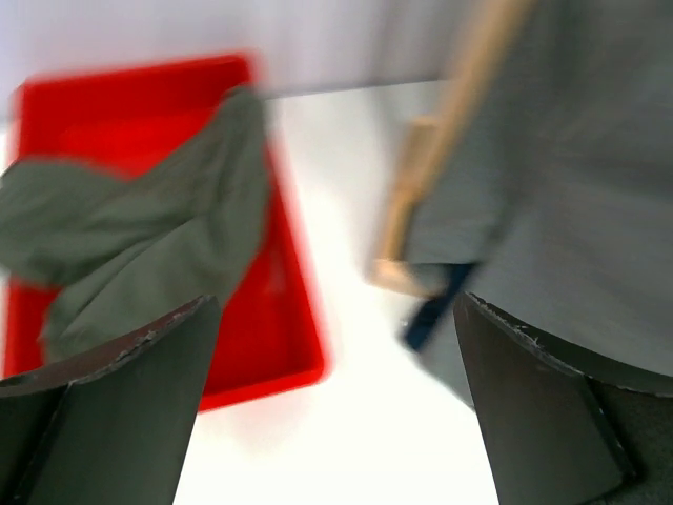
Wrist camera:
Determine whether point <547, 445> is positioned farther from the camera than the red bin at <284, 347>. True or false?
Answer: False.
Find the distance between point <476, 160> and the camera.
Answer: 43.6 cm.
Where along the depth axis is point <74, 352>, counting from the camera?
Answer: 35.7 cm.
Please verify whether the lens is less than 20 cm from point <524, 475>. True or false?
Answer: True.
I want to know how far point <258, 320> is from the camera.
Answer: 47.8 cm.
Is point <370, 110> in front of point <635, 134>, as seen from the camera? True or false?
Answer: False.
Measure the red bin at <284, 347> to point <547, 445>, straight line.
Answer: 40.3 cm.
what's the real distance point <370, 110> to point <476, 160>
Answer: 24.7 cm.
